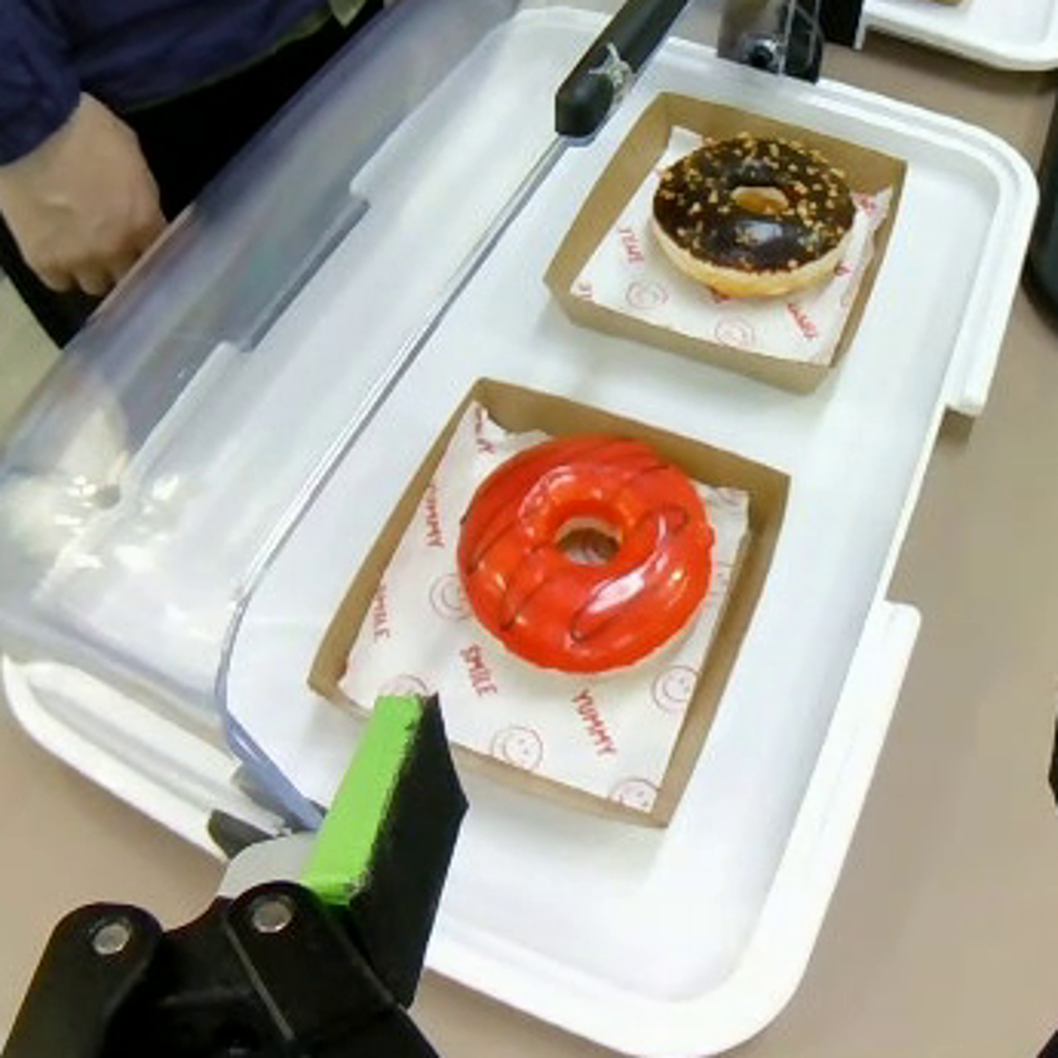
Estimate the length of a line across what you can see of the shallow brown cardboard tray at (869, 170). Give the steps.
Actual size ≈ 13.8 cm
Opposite edges: (589, 195), (873, 282)
Apparent size = √((873 - 589)² + (282 - 195)²) = 297 px
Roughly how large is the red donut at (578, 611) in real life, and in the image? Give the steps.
Actual size ≈ 8.8 cm
Opposite edges: (499, 466), (671, 637)
Apparent size = √((671 - 499)² + (637 - 466)²) = 243 px
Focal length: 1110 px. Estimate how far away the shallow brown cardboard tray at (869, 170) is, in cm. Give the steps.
Distance from the camera = focal length · actual size / apparent size = 1110 · 13.8 / 297 = 51.6 cm
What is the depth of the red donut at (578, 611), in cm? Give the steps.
Distance from the camera = focal length · actual size / apparent size = 1110 · 8.8 / 243 = 40.2 cm
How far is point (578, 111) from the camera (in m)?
0.28
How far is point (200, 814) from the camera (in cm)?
33.0
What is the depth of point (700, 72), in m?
0.57
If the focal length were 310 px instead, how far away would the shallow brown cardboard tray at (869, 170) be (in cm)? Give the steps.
Distance from the camera = focal length · actual size / apparent size = 310 · 13.8 / 297 = 14.4 cm
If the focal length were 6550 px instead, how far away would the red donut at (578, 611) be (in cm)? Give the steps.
Distance from the camera = focal length · actual size / apparent size = 6550 · 8.8 / 243 = 237.2 cm
